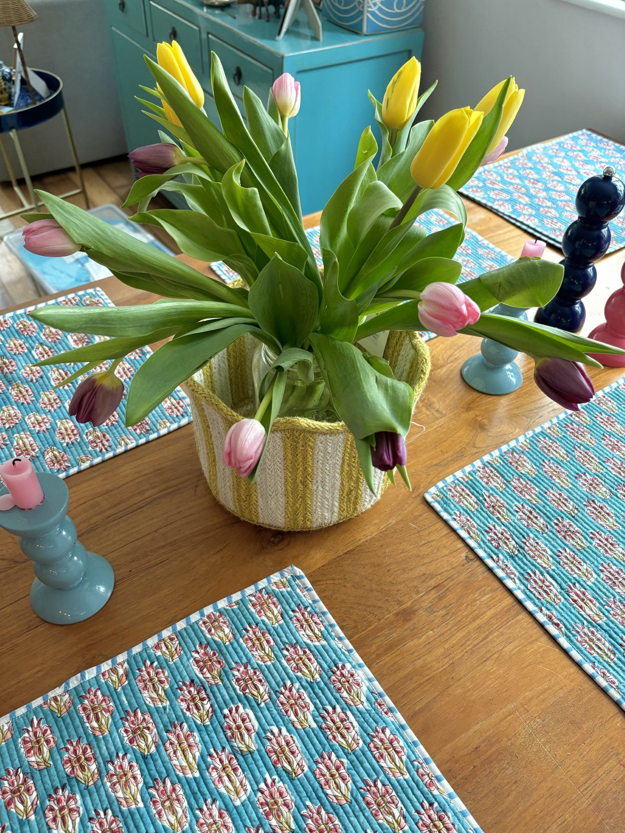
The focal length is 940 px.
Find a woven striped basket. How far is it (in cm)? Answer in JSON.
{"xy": [293, 445], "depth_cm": 81.4}
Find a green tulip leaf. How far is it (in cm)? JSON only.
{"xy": [133, 317], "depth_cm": 72.8}
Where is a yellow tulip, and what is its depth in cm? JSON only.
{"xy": [179, 73], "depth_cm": 79.3}
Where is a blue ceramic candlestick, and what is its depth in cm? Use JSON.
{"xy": [495, 362], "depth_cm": 108.6}
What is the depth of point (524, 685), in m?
0.820
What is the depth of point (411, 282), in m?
0.778
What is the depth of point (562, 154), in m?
1.576
